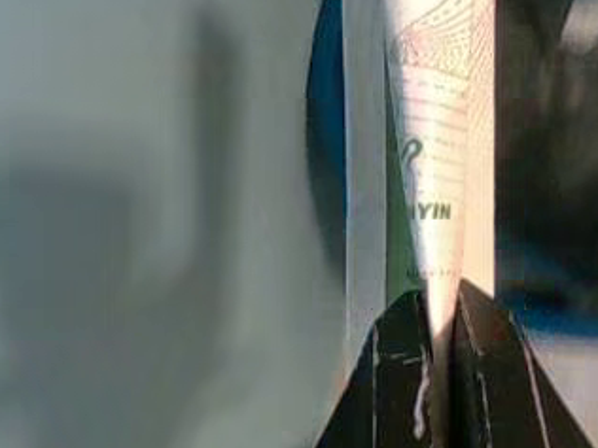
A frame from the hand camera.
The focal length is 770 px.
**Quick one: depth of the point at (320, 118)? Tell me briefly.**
41.9 cm or so.

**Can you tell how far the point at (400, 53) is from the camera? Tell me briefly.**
It's roughly 9.7 cm from the lens.

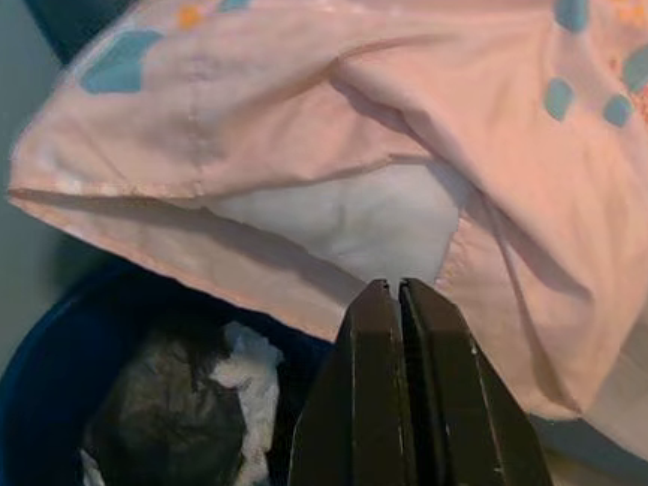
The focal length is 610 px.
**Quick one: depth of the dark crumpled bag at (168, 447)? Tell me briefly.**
60.9 cm or so.

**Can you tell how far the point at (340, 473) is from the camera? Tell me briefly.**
It's roughly 6.9 cm from the lens.

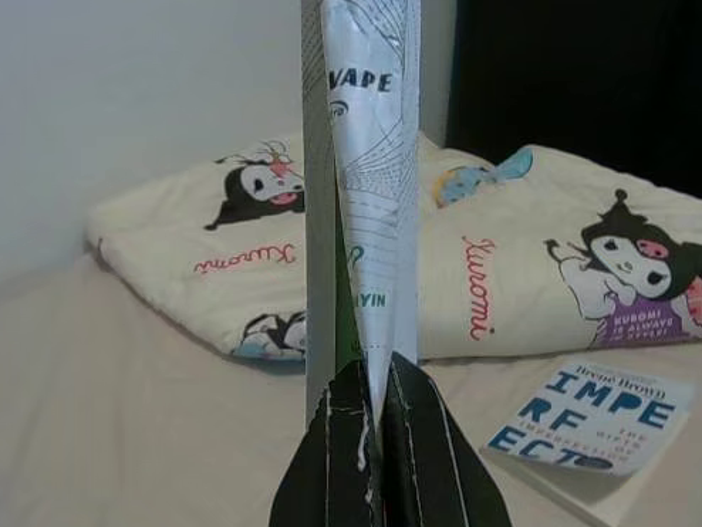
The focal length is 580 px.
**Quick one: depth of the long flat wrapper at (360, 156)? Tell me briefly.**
10.8 cm or so.

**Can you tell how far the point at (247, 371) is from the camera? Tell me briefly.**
It's roughly 72.3 cm from the lens.

